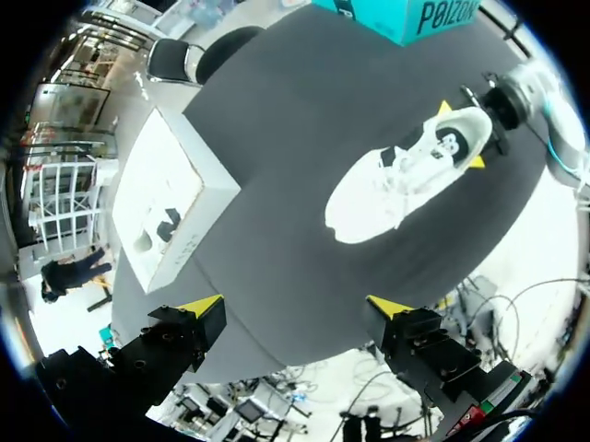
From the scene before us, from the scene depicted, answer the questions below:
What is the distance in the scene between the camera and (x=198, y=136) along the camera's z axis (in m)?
0.364

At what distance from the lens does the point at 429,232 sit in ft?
0.886

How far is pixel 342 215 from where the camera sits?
0.832 ft

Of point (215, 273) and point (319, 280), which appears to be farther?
point (215, 273)

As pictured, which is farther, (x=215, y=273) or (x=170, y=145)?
(x=215, y=273)

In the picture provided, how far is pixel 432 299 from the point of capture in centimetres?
27.8

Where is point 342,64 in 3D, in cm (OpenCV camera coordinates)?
(8.8, -30.4, 26.7)

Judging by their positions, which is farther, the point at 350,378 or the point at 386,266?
the point at 350,378

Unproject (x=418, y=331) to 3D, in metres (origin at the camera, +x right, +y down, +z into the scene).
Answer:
(0.050, 0.043, 0.058)

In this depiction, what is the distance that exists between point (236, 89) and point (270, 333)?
0.550 meters

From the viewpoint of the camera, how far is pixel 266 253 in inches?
14.28

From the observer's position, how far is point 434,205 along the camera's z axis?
0.262 m

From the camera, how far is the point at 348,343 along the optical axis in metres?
0.341

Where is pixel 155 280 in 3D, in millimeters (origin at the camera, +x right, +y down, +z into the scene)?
(-341, 133, 370)

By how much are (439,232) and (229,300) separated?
454mm

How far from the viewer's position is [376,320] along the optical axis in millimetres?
84

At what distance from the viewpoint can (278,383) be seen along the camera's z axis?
1378 mm

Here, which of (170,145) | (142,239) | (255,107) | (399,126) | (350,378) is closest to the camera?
(399,126)

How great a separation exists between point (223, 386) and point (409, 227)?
2352 mm

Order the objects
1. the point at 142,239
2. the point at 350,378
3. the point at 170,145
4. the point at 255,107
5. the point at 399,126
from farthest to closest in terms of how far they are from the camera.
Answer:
the point at 350,378 → the point at 142,239 → the point at 255,107 → the point at 170,145 → the point at 399,126

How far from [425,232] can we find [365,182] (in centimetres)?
14.7

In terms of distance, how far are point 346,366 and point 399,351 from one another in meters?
1.567

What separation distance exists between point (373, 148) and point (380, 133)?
29mm
